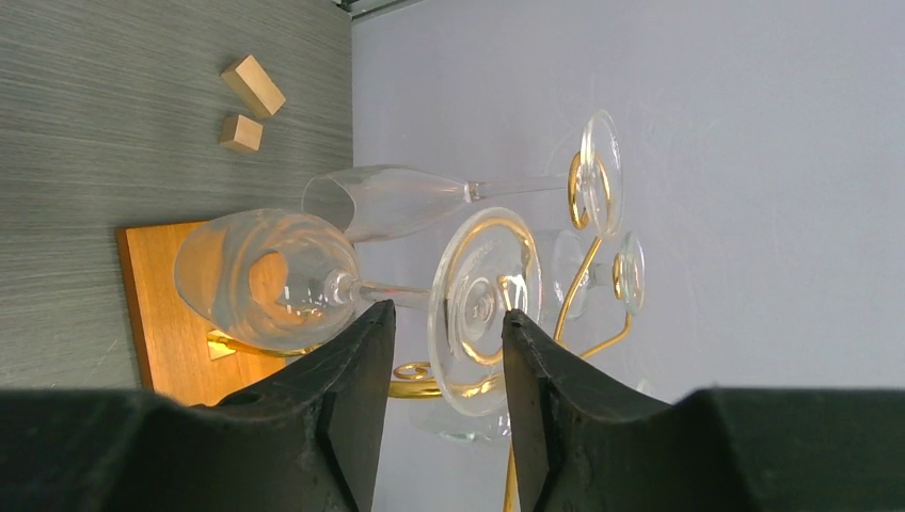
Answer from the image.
> From the tips of the fingers, how far is it to the stem at (536, 184)? In centimeters, please. Reply in plain English.
Straight-line range from the fingertips to the stem at (536, 184): 35.7 cm.
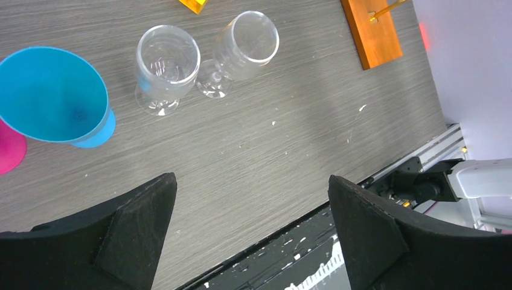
> From the tips of the fingers, how far is it to the blue cup at (55, 109)? In centimeters, please. Reply in plain English.
Straight-line range from the fingertips to the blue cup at (55, 109): 28.0 cm.
